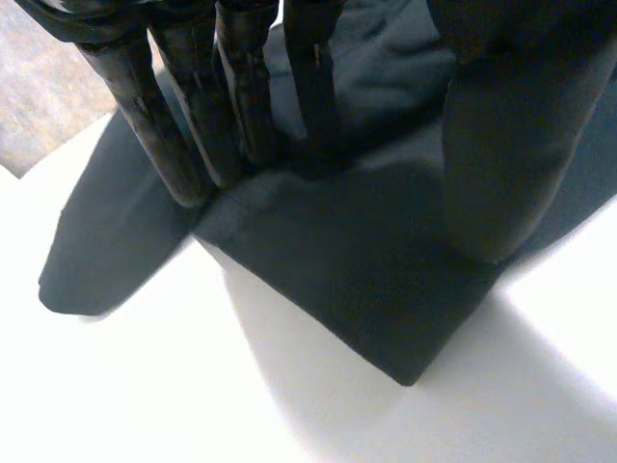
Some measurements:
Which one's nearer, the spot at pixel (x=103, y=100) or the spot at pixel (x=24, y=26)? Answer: spot at pixel (x=24, y=26)
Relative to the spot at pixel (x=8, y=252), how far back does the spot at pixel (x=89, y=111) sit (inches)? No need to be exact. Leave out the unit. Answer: 10
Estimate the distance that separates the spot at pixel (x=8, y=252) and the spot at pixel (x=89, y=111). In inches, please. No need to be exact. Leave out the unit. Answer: 14
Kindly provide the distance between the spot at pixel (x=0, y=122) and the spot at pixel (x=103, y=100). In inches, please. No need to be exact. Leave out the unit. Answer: 6
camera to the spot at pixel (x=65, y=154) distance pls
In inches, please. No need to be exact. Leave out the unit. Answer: 24
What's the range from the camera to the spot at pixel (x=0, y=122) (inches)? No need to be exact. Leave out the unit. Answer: 25
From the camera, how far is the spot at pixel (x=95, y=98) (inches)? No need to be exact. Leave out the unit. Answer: 26
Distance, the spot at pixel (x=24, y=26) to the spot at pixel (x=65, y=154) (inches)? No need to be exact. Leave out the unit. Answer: 8
